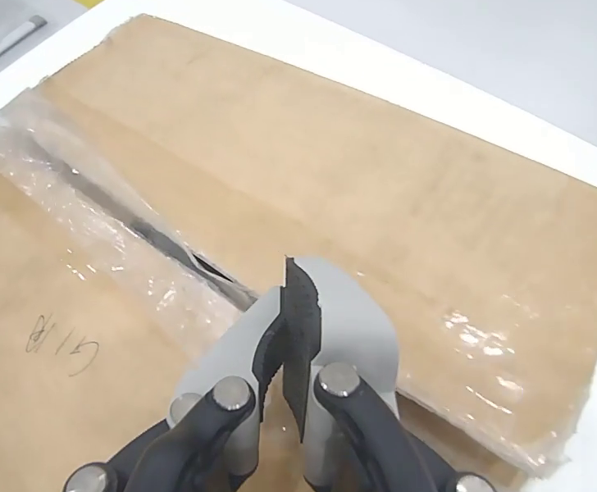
Estimate the distance between the camera and the point at (134, 266).
~16 cm
how far between the point at (272, 270) and the point at (6, 31)
~234 cm
I need to know which is nearer the camera, the point at (385, 397) or the point at (573, 187).
The point at (385, 397)
i need the depth for the point at (567, 80)
~125 cm
